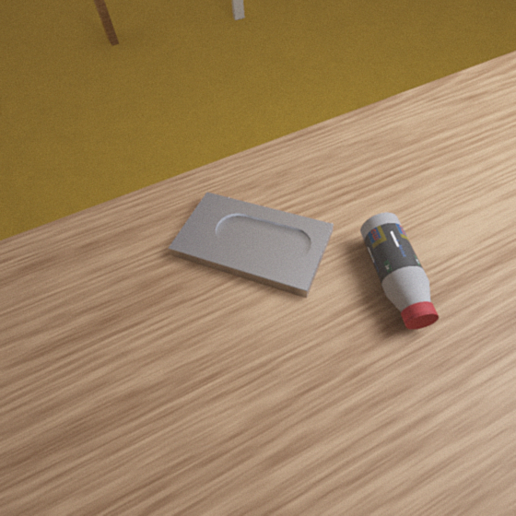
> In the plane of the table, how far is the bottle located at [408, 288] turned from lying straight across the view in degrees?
82°
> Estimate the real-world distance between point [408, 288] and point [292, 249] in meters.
0.13 metres
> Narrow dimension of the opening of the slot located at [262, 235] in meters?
0.05 metres
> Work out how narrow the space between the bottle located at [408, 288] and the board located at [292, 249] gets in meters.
0.03 metres
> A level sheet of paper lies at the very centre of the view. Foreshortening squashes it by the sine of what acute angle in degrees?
53°
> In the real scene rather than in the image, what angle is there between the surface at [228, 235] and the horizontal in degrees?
0°
